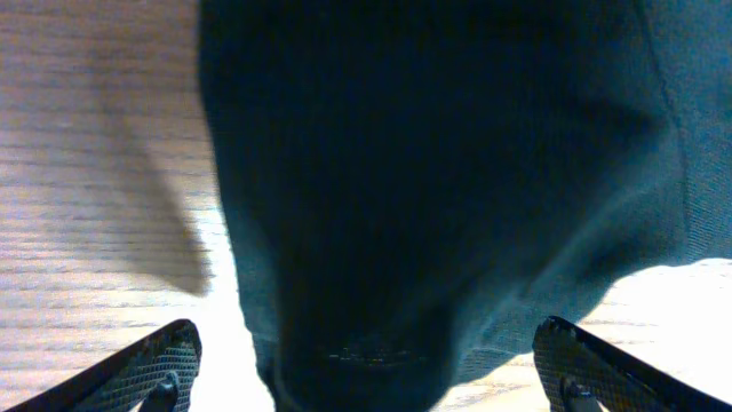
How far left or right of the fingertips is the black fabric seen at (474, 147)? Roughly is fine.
Right 3 centimetres
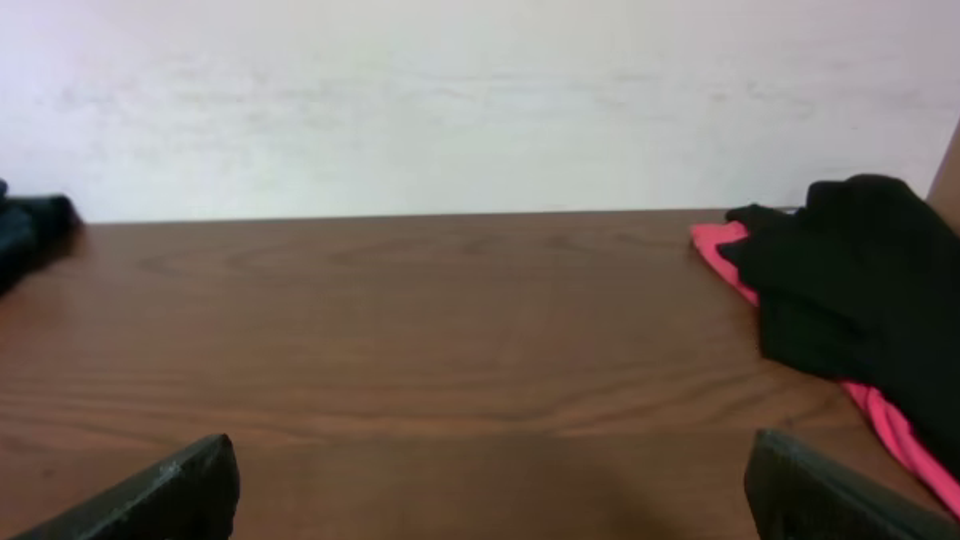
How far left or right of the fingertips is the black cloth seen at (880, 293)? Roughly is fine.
Right 29 centimetres
